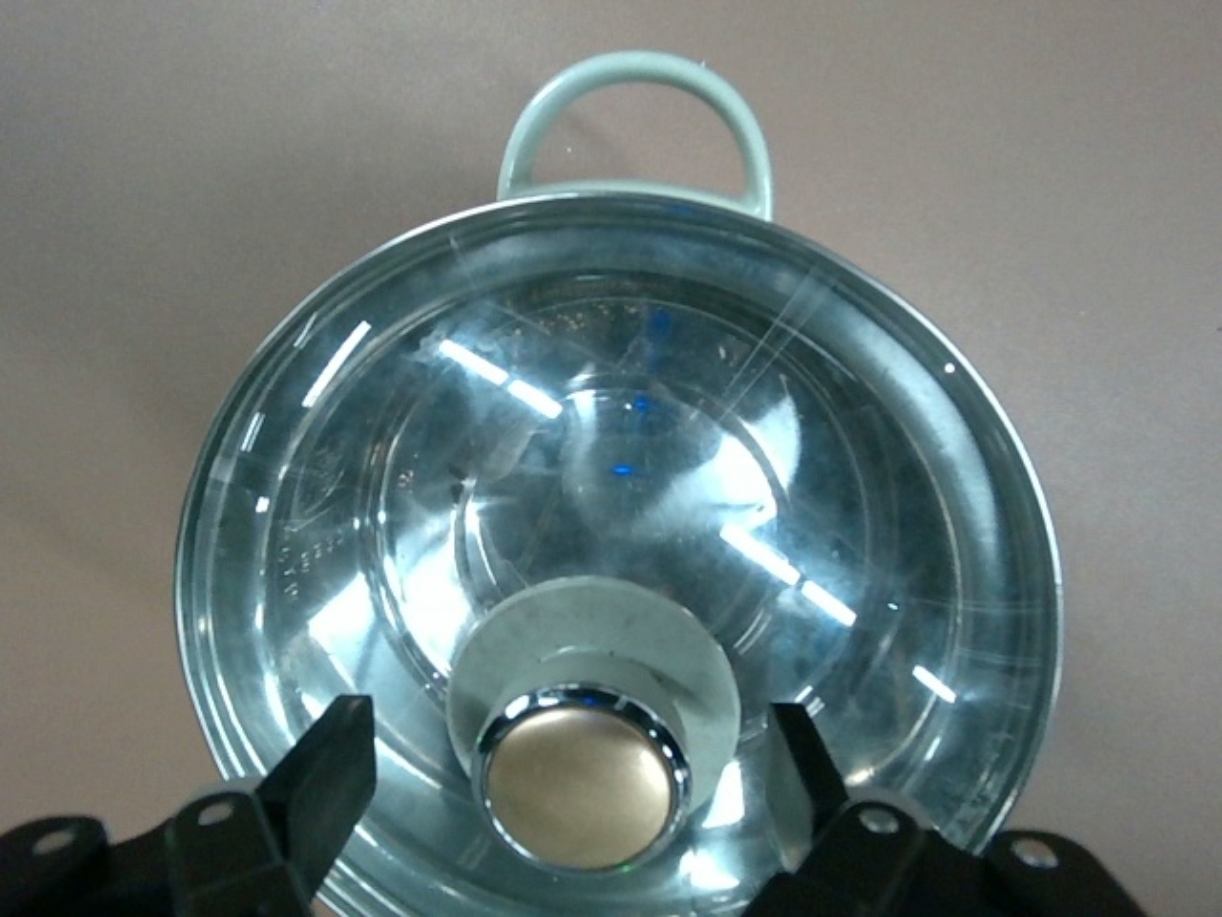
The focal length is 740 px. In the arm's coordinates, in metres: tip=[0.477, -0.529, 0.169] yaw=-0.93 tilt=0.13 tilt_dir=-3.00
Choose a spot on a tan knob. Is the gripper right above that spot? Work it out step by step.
Tan knob: at (579, 780)
Going straight down, the gripper lands at: (570, 746)
Offset right in the image ≈ 0.004 m
Offset up in the image ≈ 0.002 m
Image right, in the arm's axes = (cos(yaw), sin(yaw)) = (cos(-0.93), sin(-0.93)) = (0.598, -0.802)
Image up, in the arm's axes = (-sin(yaw), cos(yaw)) = (0.802, 0.598)
Move = offset right × image right + offset up × image up = 0.004 × (0.598, -0.802) + 0.002 × (0.802, 0.598) = (0.004, -0.002) m
Goal = tip + move = (0.477, -0.529) + (0.004, -0.002) = (0.481, -0.531) m
Length of the move = √(0.004² + (-0.002)²) = 0.004 m
Lined up (within 0.02 m)? 0.004 < 0.02, so yes
